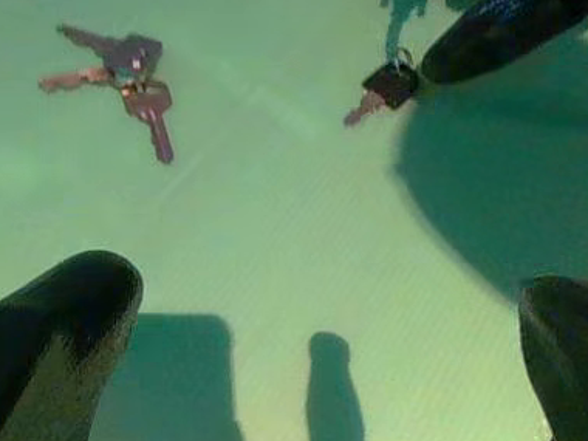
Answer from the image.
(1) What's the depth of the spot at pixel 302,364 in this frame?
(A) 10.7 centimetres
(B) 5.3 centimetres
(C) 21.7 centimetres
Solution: C
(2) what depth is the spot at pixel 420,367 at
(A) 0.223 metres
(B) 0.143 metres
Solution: A
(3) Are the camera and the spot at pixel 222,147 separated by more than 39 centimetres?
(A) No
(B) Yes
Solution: A
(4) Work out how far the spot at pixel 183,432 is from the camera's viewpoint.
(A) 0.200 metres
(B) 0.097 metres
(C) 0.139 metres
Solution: A
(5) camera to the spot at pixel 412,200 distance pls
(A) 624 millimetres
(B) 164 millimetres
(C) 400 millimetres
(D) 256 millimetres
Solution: D
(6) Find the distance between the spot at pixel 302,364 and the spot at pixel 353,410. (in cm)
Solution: 2.3 centimetres.
